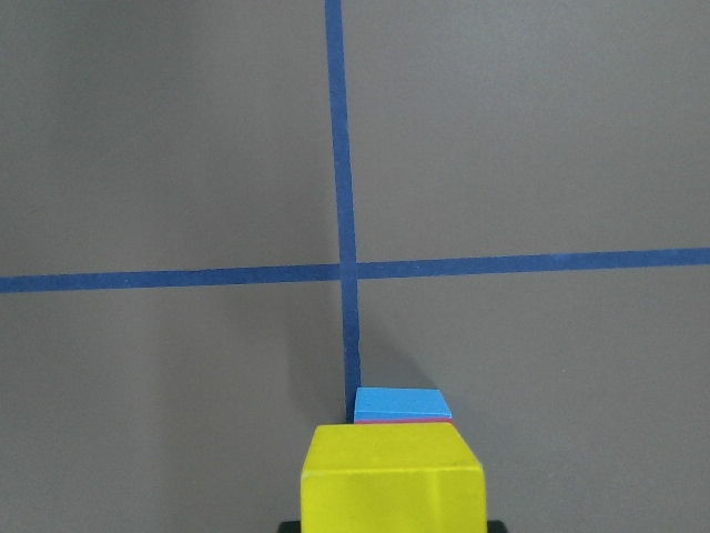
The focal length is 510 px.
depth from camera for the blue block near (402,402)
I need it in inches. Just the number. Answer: 11.3
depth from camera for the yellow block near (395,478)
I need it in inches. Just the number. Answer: 5.7
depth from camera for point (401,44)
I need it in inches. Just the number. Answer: 12.1
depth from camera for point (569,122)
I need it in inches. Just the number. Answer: 12.0
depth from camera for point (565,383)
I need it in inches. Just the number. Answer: 12.2
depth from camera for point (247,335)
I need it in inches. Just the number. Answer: 12.4
